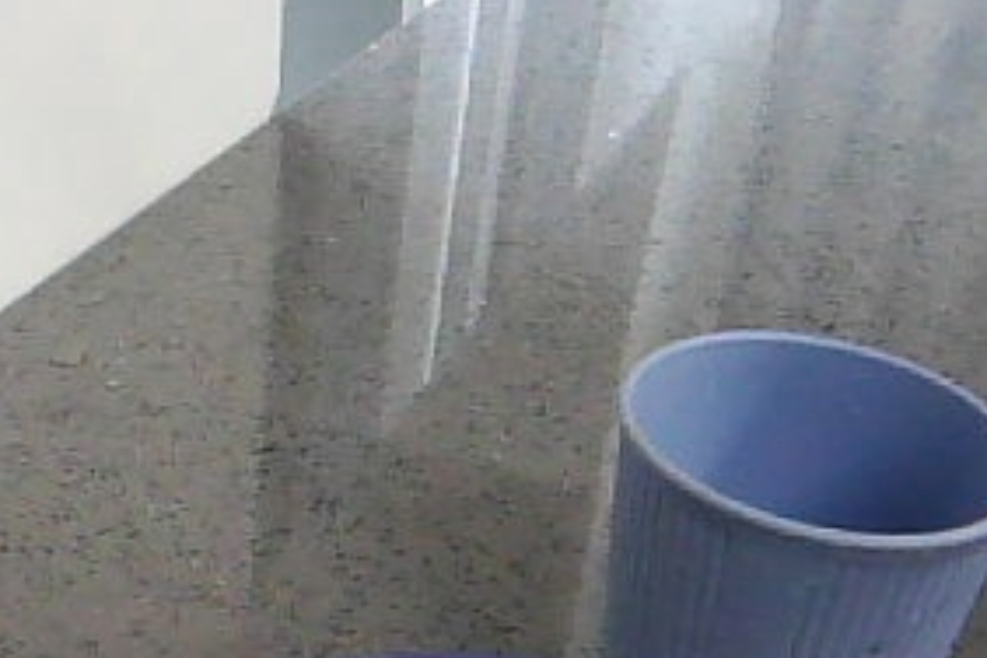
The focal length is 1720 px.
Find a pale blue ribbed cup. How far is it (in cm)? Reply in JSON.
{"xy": [820, 498], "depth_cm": 38.8}
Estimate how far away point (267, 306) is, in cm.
59.1
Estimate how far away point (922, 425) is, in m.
0.376
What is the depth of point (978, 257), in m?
0.705
